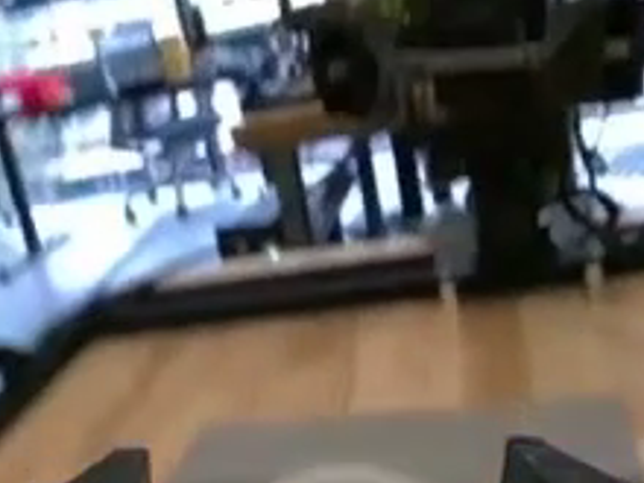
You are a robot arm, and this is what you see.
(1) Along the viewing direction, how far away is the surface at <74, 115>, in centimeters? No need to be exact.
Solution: 414 centimeters.
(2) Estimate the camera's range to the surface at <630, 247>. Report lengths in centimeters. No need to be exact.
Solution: 74 centimeters.
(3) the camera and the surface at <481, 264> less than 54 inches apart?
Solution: Yes.
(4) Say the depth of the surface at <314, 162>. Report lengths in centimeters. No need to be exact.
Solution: 216 centimeters.
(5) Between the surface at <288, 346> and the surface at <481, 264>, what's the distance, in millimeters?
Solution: 164 millimeters.
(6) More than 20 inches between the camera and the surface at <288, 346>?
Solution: Yes.
